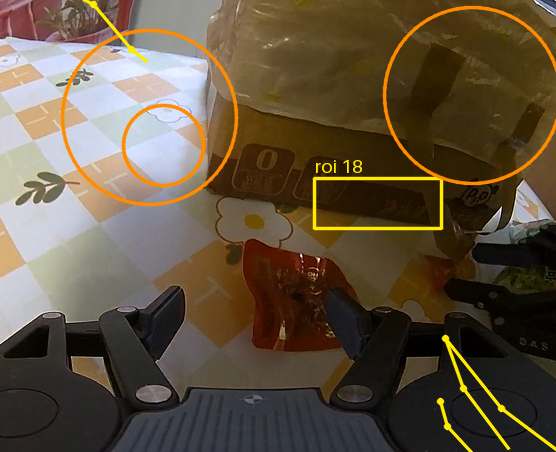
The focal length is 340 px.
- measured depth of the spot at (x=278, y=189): 24.2 centimeters
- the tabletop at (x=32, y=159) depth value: 20.7 centimeters
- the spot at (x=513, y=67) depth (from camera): 17.4 centimeters
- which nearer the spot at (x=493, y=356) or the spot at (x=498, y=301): The spot at (x=493, y=356)
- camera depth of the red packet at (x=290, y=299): 19.2 centimeters
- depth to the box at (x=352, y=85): 18.1 centimeters
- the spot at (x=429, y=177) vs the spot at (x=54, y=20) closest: The spot at (x=429, y=177)
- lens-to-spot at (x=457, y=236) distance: 22.6 centimeters
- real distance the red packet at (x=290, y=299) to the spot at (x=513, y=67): 21.4 centimeters
